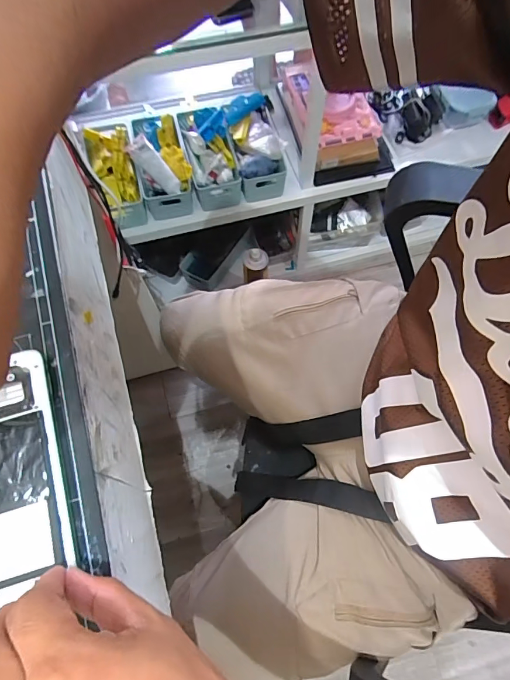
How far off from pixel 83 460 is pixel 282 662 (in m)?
0.329

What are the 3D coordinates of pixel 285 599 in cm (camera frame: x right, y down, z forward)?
(3.3, 27.6, 38.5)

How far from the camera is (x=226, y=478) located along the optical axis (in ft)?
3.227

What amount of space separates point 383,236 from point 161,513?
3.321 feet

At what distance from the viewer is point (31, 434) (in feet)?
0.824

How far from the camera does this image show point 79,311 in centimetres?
32.6

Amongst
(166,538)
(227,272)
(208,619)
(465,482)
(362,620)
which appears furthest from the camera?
(227,272)

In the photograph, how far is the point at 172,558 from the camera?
90.8cm

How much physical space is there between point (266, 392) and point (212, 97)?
91.4 cm

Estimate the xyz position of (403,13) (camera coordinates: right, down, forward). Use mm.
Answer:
(74, -158, 216)

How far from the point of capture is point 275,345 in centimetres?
50.0

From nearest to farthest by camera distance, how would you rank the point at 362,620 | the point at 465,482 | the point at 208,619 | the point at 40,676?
1. the point at 40,676
2. the point at 465,482
3. the point at 362,620
4. the point at 208,619

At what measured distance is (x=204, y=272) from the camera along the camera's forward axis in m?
1.186

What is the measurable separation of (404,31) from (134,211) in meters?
0.763

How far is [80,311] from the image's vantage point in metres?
0.330

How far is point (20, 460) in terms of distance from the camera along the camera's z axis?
24.4 cm

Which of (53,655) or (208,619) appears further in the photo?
(208,619)

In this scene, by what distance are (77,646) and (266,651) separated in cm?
33.9

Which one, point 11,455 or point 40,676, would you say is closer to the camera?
point 40,676

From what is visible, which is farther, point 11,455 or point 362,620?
point 362,620

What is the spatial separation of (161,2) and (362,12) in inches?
4.30

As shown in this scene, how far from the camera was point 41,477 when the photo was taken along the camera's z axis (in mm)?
239

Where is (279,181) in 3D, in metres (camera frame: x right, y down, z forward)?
(0.059, -0.345, 0.942)
